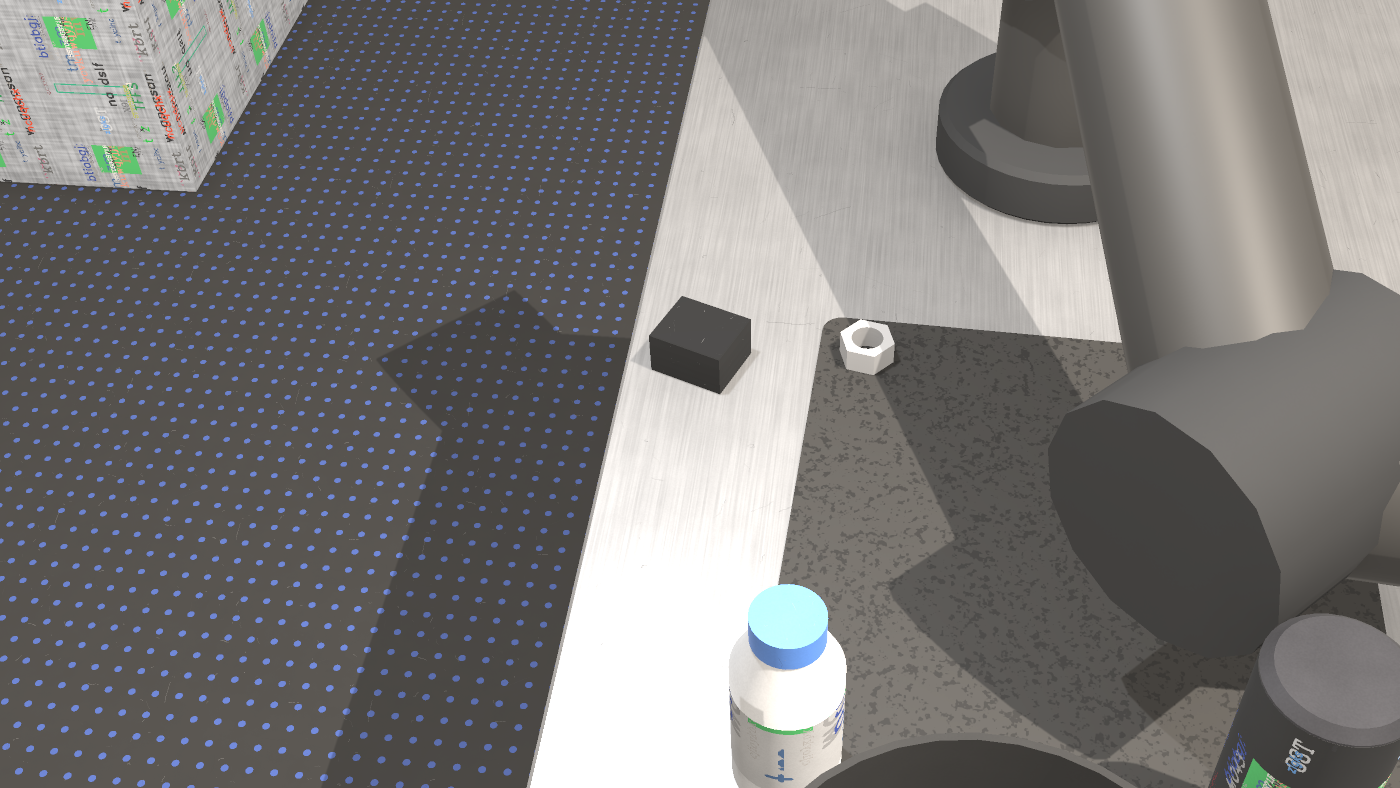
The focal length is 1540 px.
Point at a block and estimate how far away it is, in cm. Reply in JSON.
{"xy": [700, 344], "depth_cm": 79.4}
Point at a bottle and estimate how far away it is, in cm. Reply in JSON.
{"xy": [786, 692], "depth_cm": 57.6}
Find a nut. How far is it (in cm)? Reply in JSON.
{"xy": [867, 338], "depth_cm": 82.1}
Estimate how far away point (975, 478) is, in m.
0.755
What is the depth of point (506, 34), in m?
2.485
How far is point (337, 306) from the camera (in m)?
2.025
